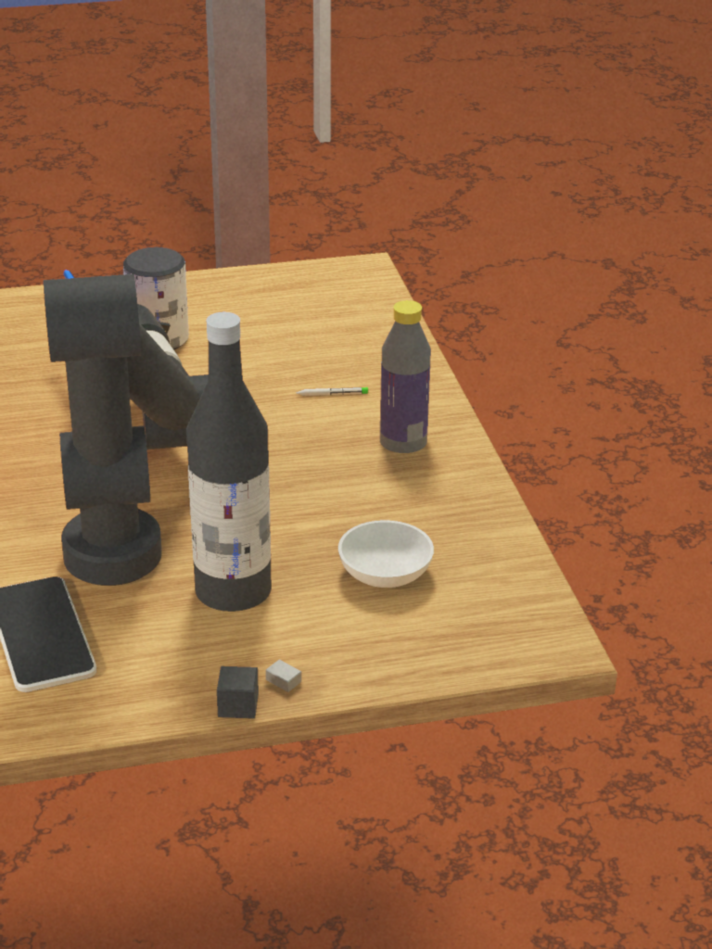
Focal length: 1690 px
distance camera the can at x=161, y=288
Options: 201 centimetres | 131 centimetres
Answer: 201 centimetres
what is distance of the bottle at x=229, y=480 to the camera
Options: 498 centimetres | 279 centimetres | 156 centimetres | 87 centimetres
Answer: 156 centimetres
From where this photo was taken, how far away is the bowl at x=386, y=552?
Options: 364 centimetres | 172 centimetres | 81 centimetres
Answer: 172 centimetres
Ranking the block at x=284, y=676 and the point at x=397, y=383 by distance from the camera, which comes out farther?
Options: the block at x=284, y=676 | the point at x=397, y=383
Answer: the point at x=397, y=383
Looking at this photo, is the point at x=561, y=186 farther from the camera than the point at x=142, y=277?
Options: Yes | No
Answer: Yes
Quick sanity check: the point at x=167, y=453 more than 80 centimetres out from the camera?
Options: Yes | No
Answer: Yes
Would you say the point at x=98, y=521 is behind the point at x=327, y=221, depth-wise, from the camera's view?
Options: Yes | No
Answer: No
